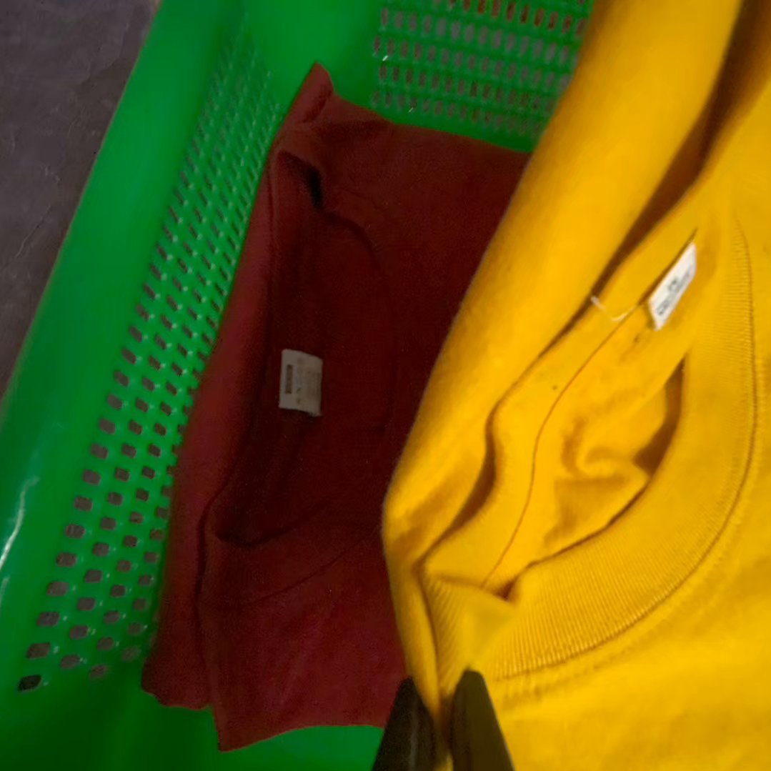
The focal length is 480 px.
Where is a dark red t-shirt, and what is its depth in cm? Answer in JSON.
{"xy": [381, 201], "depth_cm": 24.5}
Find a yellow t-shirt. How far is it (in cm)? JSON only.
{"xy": [710, 528], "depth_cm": 12.1}
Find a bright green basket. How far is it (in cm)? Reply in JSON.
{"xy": [28, 754], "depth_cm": 12.5}
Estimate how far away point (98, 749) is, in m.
0.145
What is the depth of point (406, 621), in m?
0.085
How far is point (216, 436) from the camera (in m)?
0.181
